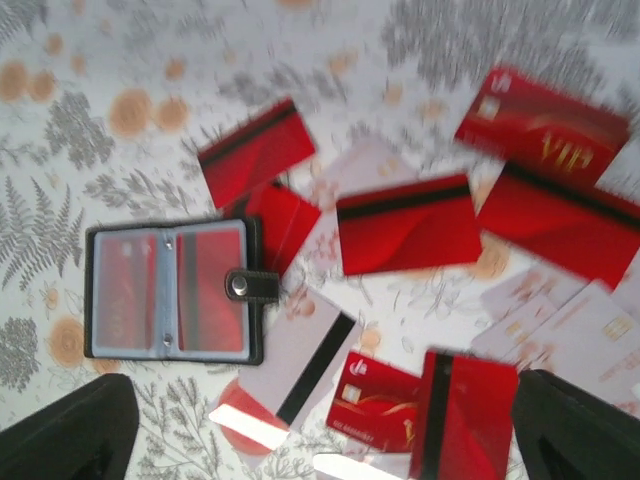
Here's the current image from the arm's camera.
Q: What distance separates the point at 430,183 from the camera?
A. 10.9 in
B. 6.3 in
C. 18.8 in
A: A.
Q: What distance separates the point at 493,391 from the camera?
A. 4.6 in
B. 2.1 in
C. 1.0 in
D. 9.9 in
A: D.
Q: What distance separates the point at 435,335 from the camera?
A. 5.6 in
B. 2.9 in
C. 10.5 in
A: C.
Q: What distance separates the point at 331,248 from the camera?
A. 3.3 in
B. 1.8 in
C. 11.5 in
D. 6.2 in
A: C.
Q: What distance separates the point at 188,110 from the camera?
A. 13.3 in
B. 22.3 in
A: A.
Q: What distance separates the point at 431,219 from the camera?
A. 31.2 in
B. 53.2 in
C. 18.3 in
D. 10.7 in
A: D.
